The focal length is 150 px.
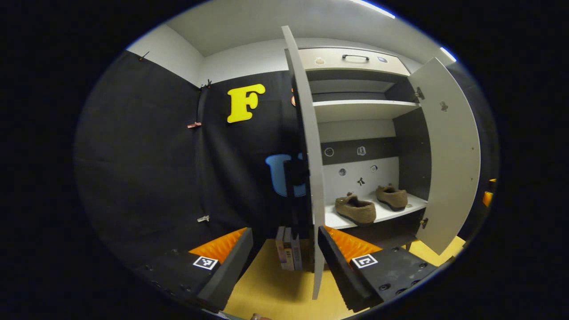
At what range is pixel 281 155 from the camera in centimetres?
91.7

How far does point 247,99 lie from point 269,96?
0.16 m

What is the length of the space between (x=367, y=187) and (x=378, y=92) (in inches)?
23.26

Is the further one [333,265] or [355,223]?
[355,223]

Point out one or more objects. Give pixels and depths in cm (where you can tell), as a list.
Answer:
- tall grey-and-white shoe cabinet (355, 62): 37.6 cm
- yellow floor (271, 289)

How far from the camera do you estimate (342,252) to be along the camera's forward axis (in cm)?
7.8

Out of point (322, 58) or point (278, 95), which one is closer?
point (322, 58)

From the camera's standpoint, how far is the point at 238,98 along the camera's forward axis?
91.7 centimetres

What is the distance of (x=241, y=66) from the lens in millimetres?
952

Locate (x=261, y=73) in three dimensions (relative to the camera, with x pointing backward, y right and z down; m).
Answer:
(-0.915, -0.171, -0.791)

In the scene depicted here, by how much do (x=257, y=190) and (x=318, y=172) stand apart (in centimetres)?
80.5

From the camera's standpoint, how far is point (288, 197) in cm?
91.8

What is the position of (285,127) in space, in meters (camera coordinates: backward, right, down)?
(-0.910, 0.013, -0.253)

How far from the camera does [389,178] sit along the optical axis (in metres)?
0.60

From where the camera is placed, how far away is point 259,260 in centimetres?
65.6

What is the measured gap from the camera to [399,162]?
1.888 feet

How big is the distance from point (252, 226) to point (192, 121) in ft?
3.22

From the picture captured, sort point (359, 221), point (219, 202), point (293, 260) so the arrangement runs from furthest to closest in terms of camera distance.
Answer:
point (219, 202) → point (293, 260) → point (359, 221)
